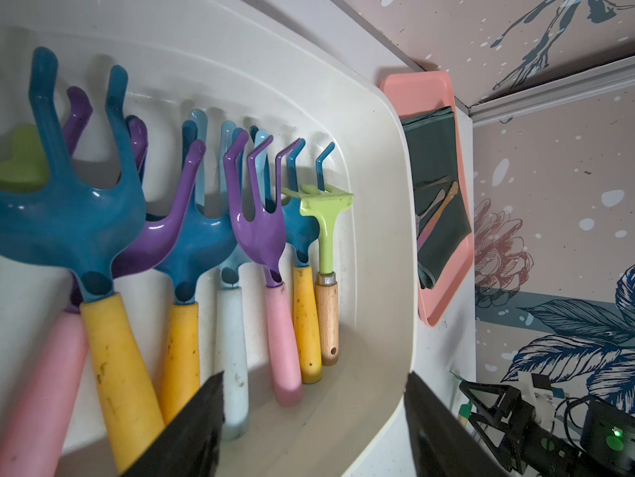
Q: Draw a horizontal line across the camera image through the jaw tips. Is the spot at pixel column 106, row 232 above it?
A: Yes.
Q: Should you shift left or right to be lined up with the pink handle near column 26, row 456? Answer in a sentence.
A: With the gripper as reference, the pink handle near column 26, row 456 sits to the left.
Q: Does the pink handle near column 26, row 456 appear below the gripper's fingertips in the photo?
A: Yes.
